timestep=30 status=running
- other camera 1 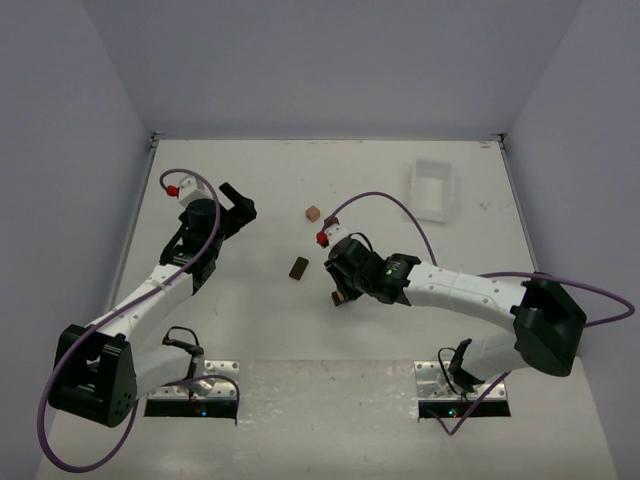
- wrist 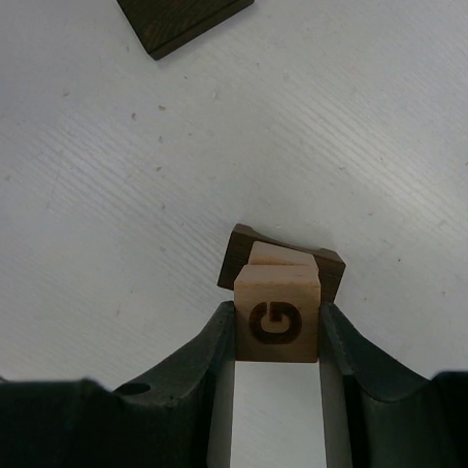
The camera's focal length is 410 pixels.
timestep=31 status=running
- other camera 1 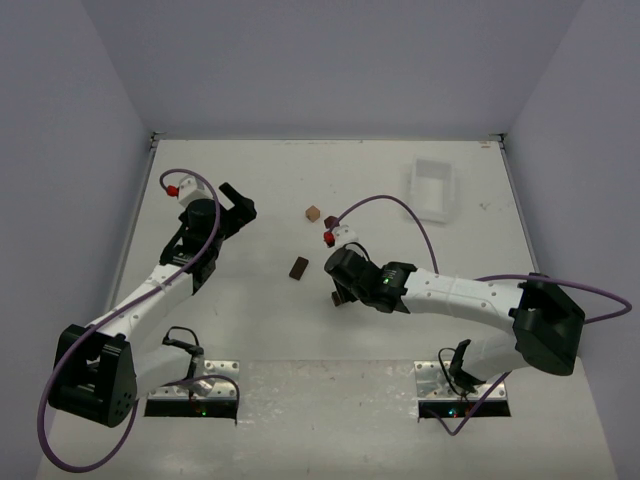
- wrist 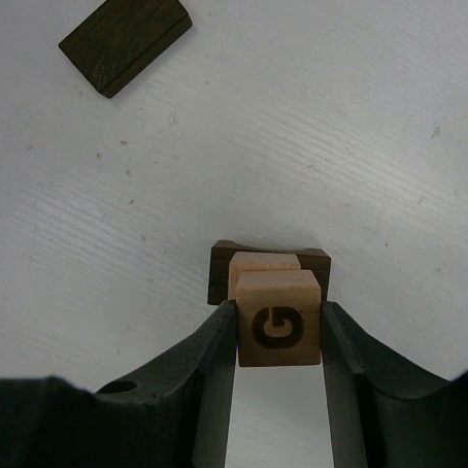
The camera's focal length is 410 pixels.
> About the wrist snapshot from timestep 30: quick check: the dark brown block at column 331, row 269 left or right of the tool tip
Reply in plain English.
Hmm, right.
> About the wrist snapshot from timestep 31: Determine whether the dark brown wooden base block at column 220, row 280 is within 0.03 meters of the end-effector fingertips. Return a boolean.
False
